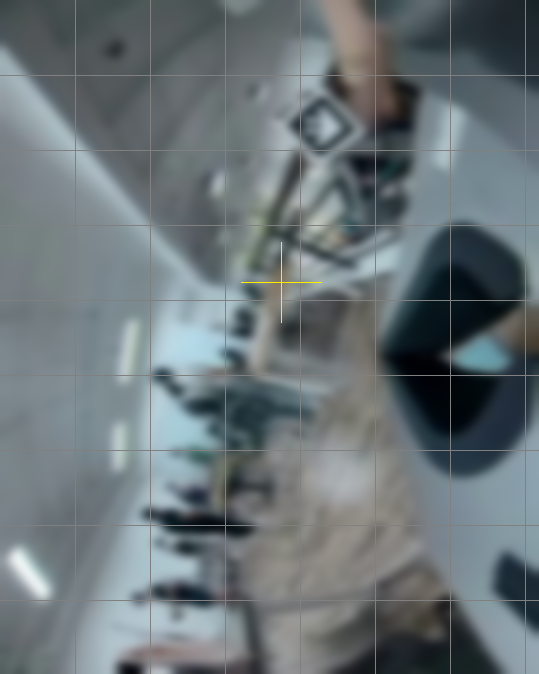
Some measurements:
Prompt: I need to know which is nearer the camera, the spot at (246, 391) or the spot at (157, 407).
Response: the spot at (246, 391)

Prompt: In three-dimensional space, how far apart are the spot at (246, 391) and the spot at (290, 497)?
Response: around 1.32 metres

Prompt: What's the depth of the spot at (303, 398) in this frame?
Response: around 2.00 metres

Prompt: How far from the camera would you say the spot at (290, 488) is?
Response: around 1.96 metres

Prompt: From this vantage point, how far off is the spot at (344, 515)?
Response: around 1.11 metres

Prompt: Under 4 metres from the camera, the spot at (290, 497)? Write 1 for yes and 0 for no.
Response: 1

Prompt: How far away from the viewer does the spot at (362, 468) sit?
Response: around 1.16 metres

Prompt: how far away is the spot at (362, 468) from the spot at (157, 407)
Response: around 5.12 metres

